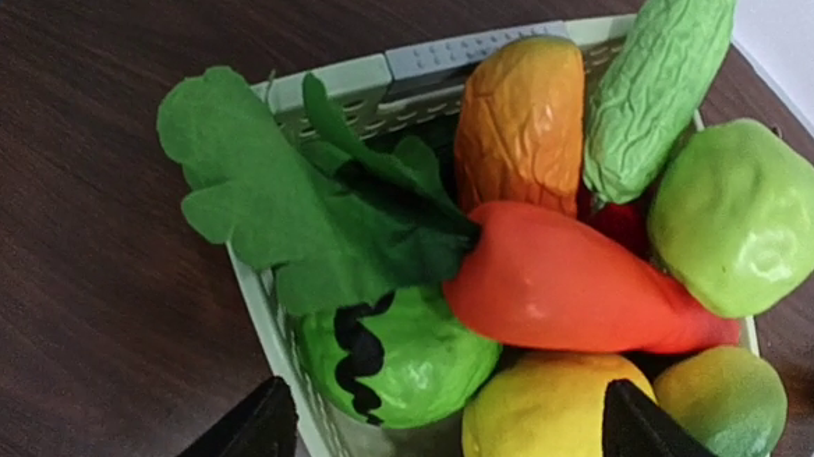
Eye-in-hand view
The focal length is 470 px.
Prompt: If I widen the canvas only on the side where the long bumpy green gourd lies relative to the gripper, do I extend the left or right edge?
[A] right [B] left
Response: A

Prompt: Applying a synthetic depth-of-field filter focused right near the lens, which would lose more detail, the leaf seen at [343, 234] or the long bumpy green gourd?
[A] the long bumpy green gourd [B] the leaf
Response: A

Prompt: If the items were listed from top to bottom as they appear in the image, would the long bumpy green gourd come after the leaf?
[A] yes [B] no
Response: B

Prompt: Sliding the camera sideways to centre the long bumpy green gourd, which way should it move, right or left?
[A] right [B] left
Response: A

